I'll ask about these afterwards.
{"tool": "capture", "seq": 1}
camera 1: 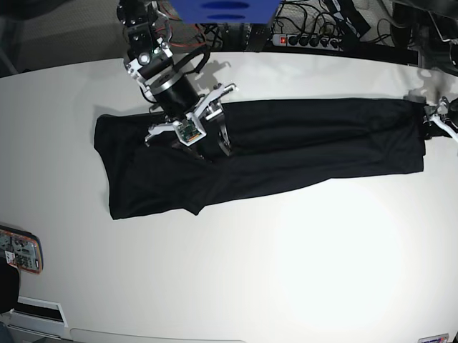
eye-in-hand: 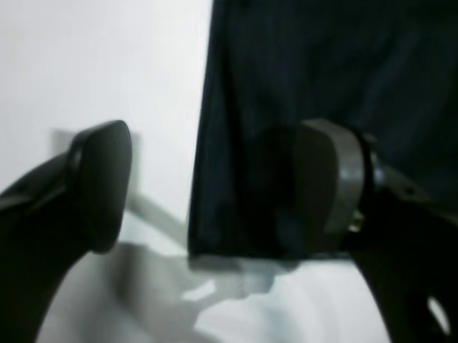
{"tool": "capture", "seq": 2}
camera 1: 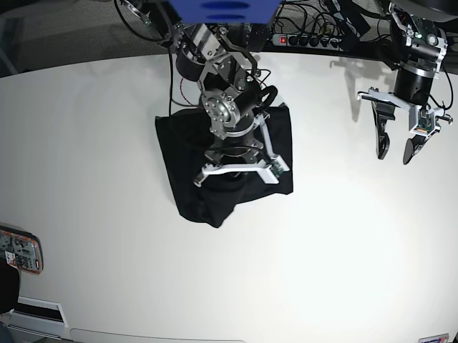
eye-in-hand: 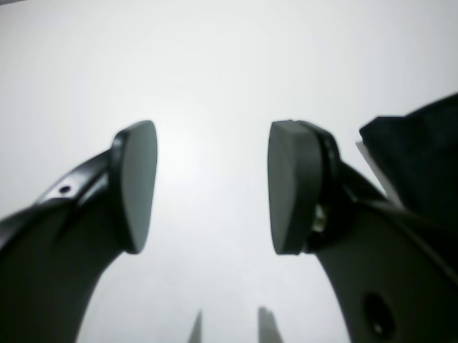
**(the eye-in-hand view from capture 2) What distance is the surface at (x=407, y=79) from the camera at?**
From where the picture was taken, the surface at (x=407, y=79) is about 309 mm away.

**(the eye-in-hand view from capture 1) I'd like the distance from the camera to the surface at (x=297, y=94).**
The picture puts the surface at (x=297, y=94) at a depth of 159 mm.

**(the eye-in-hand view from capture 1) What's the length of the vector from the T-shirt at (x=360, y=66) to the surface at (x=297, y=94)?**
The T-shirt at (x=360, y=66) and the surface at (x=297, y=94) are 36 mm apart.

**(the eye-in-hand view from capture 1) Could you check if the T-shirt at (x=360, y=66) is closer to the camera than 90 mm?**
No

